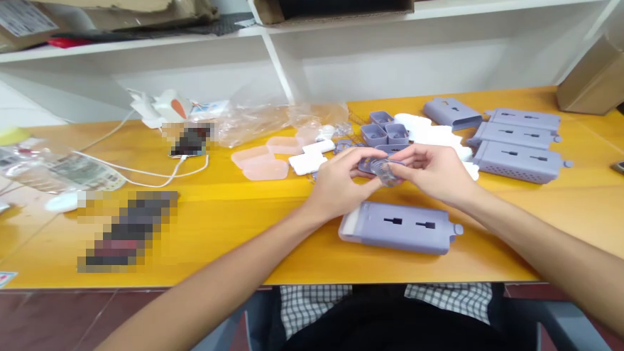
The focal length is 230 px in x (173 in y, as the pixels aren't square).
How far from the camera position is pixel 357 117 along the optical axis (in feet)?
1.79

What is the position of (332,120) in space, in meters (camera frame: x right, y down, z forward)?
(0.046, -0.162, 0.505)

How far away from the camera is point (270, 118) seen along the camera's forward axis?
577mm

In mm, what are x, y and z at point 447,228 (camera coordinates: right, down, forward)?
(164, 86, 252)

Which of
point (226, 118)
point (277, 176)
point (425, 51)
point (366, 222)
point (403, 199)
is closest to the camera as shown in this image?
point (366, 222)

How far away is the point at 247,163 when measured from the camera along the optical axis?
461mm

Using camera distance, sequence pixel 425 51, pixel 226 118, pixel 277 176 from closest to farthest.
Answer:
pixel 277 176 < pixel 226 118 < pixel 425 51

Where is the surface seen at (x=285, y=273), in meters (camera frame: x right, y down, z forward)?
(-0.033, 0.169, 0.299)

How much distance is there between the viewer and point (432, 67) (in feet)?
2.54

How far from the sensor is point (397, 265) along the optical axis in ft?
0.88

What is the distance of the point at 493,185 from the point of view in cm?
33.4

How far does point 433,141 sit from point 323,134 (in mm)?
221

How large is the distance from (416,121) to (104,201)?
0.64 meters

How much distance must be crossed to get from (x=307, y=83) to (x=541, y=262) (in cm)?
96.8

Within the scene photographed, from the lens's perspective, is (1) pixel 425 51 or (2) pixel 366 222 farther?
(1) pixel 425 51

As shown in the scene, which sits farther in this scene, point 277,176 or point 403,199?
point 277,176

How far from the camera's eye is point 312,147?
460 mm

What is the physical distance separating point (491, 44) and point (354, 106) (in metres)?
0.59

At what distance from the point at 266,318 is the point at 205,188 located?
0.35 metres

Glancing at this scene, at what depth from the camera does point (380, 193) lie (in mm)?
365

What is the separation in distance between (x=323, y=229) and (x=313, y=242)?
30 mm

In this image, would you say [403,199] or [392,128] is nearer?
[403,199]

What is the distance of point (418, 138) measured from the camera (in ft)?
1.37
